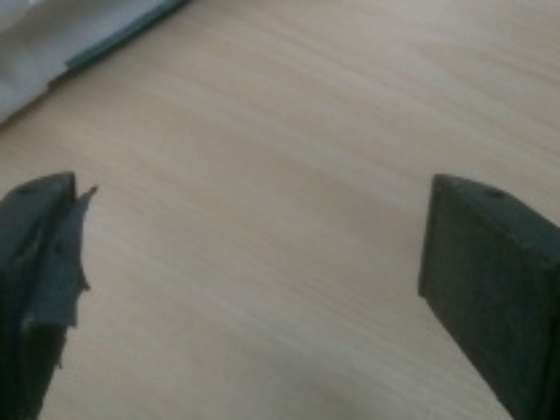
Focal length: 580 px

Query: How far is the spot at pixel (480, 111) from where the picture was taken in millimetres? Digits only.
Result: 191
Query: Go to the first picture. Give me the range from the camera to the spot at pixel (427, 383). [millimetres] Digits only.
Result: 146
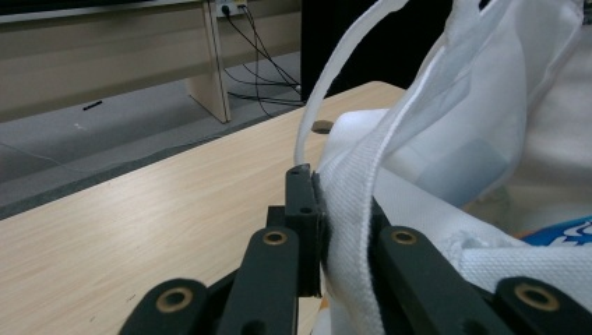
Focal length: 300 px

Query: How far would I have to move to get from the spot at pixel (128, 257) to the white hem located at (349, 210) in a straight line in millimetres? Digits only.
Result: 329
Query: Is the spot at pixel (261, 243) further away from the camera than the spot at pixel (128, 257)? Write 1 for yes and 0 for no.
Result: 0
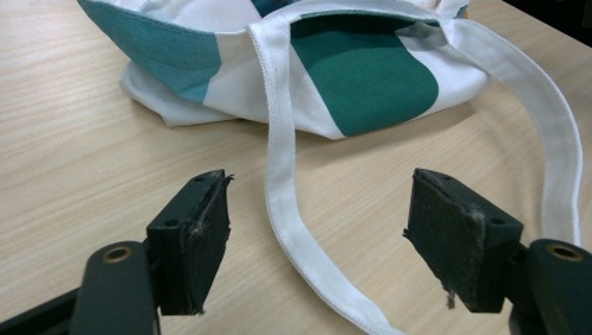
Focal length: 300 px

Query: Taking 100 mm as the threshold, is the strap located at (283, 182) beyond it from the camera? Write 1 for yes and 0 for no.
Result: 1
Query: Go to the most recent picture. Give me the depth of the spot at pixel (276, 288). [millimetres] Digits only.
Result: 143
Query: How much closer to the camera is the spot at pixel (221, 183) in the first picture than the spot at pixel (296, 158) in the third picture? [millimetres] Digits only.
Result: 27
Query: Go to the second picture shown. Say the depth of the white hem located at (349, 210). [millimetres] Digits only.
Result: 78
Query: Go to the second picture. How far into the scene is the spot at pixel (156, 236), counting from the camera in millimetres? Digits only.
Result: 353
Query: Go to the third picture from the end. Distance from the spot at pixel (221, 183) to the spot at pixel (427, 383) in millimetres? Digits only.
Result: 74
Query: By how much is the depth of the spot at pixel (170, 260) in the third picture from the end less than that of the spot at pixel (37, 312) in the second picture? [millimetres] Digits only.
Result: 123
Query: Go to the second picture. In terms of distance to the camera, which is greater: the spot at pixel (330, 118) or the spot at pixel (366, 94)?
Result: spot at pixel (366, 94)
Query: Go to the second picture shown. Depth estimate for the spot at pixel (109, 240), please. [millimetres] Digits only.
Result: 347
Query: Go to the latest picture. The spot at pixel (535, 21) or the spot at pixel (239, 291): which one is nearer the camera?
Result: spot at pixel (239, 291)
